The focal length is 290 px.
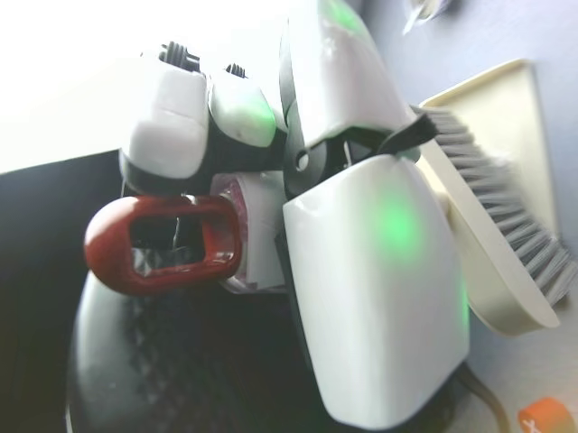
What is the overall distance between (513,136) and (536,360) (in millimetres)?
201

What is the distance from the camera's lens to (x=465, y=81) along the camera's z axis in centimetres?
22.2

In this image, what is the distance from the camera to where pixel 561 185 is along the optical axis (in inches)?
6.91

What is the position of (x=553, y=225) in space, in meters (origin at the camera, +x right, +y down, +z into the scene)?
(0.179, -0.004, 0.186)

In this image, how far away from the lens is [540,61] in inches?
6.71

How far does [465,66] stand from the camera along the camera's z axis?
0.22 meters

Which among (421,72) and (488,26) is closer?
(488,26)

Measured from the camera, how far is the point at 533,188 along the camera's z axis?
187 millimetres

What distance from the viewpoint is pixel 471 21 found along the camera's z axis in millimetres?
205

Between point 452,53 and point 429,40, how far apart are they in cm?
3.1

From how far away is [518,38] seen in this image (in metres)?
0.18

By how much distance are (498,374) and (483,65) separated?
0.30 m

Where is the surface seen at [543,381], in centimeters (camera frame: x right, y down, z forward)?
(22.8, 13.4, 24.3)

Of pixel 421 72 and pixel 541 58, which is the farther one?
pixel 421 72

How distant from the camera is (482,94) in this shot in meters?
0.21

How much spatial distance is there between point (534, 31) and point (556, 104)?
49mm

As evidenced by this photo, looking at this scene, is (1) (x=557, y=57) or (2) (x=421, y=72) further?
(2) (x=421, y=72)

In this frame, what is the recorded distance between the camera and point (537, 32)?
0.547 ft

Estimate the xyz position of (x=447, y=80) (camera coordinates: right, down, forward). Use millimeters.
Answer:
(139, -134, 246)

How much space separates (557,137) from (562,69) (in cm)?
4.1

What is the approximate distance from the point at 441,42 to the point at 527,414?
33.2cm
